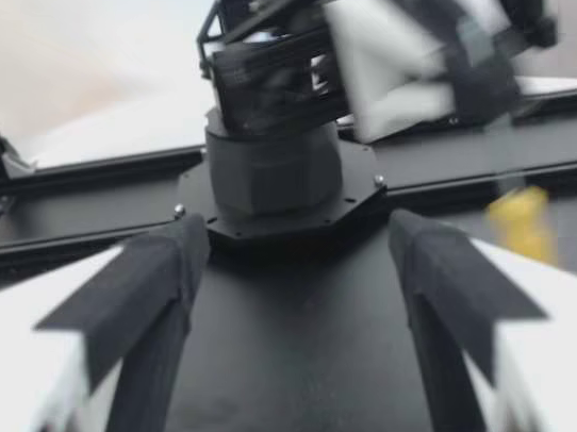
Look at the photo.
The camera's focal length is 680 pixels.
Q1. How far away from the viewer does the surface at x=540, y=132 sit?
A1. Roughly 77.1 cm

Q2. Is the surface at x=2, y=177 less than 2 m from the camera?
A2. Yes

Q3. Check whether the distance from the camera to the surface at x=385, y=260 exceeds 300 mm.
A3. Yes

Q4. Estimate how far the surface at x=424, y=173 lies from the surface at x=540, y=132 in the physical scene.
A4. Roughly 16.2 cm

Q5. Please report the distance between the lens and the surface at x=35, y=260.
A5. Roughly 64.3 cm

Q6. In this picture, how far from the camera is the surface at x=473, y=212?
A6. Roughly 63.3 cm

